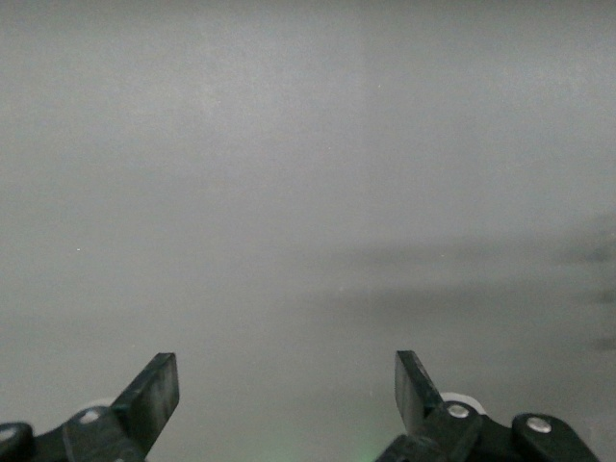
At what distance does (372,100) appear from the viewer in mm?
511

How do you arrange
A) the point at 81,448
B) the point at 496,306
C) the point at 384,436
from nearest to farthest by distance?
the point at 81,448 < the point at 496,306 < the point at 384,436

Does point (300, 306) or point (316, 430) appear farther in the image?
point (316, 430)

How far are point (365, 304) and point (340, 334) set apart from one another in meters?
0.06

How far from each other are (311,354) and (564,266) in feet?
1.33

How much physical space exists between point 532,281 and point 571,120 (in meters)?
0.23

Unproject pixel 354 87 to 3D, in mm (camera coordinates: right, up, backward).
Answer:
(60, 202, -508)

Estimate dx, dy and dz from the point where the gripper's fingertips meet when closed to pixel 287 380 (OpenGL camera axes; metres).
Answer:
(-0.028, -0.172, -0.435)

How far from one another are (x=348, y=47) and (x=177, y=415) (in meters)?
0.63

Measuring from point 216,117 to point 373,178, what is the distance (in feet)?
0.78

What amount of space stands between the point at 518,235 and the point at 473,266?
7.9cm

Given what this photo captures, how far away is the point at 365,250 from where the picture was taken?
0.55 meters

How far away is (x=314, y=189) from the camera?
1.761ft

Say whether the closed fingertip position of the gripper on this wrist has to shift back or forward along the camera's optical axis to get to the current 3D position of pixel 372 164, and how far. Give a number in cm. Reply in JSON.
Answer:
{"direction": "forward", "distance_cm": 36.4}

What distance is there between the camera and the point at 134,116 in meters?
0.52

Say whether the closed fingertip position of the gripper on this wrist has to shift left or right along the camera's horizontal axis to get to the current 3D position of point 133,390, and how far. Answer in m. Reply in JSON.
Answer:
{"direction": "left", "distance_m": 0.047}

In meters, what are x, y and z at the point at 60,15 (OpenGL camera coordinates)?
(-0.335, 0.293, -0.495)

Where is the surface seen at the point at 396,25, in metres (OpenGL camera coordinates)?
(0.113, 0.278, -0.492)

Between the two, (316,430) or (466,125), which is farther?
(316,430)

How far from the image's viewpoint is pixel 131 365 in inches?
23.54

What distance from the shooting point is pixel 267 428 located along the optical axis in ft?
2.03

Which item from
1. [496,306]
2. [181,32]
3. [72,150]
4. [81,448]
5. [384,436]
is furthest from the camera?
[384,436]

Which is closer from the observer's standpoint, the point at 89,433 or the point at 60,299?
the point at 89,433

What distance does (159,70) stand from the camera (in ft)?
1.66

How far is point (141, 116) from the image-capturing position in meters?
0.52

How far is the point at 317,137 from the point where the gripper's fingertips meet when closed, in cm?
41.0

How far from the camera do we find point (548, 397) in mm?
598
